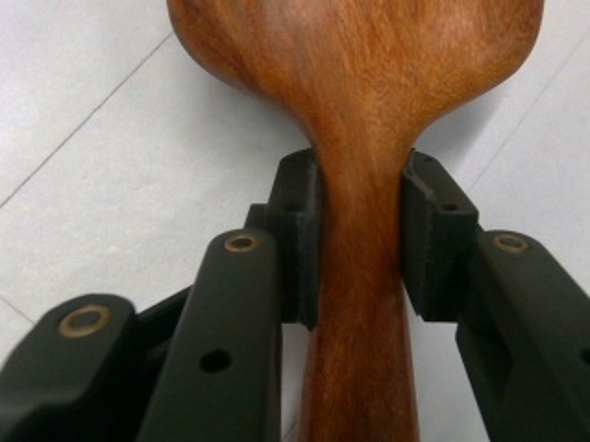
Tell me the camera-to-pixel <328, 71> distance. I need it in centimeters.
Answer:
8.7
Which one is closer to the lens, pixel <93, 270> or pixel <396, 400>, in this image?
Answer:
pixel <396, 400>
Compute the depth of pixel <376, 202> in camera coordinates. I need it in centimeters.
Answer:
8.8
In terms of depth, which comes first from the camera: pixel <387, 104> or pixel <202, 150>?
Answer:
pixel <387, 104>
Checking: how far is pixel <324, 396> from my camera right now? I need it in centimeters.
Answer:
8.6
